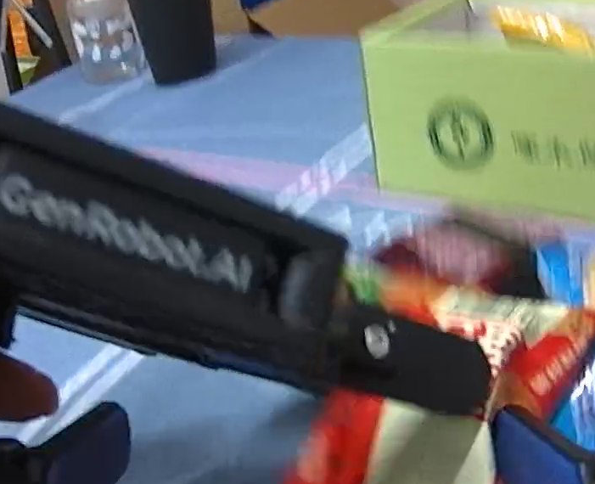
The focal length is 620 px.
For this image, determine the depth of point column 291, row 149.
42.4 cm from the camera.
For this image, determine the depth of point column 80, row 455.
10.0 cm from the camera.
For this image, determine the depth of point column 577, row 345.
16.2 cm from the camera.
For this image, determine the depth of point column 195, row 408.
23.5 cm from the camera.
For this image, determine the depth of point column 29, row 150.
8.1 cm from the camera.
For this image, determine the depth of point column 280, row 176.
39.2 cm from the camera.
